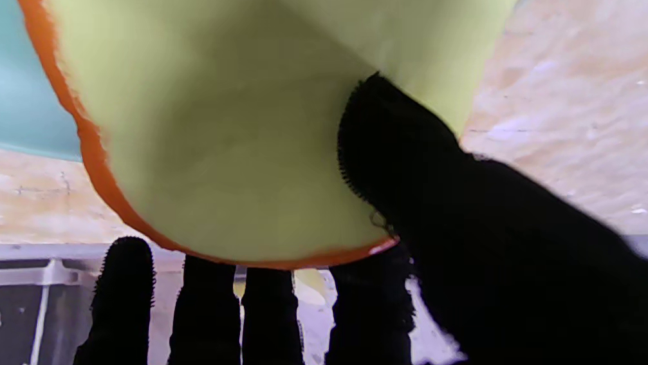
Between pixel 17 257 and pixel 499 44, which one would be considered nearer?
pixel 499 44

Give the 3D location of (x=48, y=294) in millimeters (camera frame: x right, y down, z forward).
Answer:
(-191, 78, 222)

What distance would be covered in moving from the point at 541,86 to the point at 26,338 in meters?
0.331

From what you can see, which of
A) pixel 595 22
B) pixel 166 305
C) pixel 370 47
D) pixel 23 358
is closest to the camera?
pixel 370 47

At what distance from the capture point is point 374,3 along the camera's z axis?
8.8cm

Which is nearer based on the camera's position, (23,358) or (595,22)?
(595,22)

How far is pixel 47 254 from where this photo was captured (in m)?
0.230

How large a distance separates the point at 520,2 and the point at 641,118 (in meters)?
0.163

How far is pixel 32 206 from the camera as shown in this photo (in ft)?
0.616

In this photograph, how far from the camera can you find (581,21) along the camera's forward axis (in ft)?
0.464

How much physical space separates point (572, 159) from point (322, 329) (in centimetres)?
24.3

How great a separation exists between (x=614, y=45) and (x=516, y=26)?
0.054 metres

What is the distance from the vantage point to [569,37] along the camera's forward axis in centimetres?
14.9

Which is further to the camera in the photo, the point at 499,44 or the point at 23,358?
the point at 23,358

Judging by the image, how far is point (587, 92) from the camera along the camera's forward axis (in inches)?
7.48

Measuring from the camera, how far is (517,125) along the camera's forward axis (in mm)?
210

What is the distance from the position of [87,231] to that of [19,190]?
6.5 cm

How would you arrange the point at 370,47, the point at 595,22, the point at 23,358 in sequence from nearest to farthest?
1. the point at 370,47
2. the point at 595,22
3. the point at 23,358

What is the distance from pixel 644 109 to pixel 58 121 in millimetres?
292

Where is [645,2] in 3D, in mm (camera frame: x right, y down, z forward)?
(115, -65, 139)

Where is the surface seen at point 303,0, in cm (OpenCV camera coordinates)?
(-0.5, -4.4, 8.5)

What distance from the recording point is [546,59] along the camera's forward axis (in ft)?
0.520

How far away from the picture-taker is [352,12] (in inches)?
3.47
